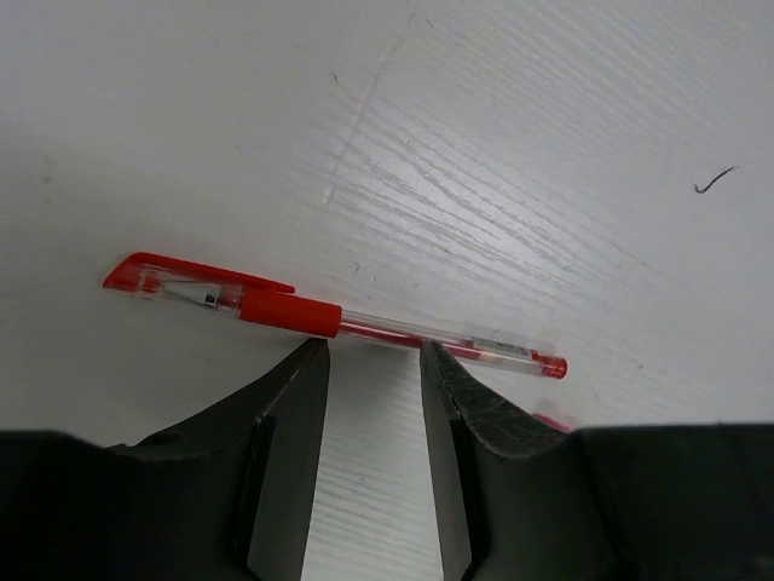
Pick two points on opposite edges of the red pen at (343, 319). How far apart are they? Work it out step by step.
Physical size ≈ 15.3 cm
Edges: (117, 267), (567, 372)
Size in pixels = √((567 - 117)² + (372 - 267)²) = 462 px
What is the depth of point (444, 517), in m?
0.090
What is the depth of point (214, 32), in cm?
13.2
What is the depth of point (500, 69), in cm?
15.4
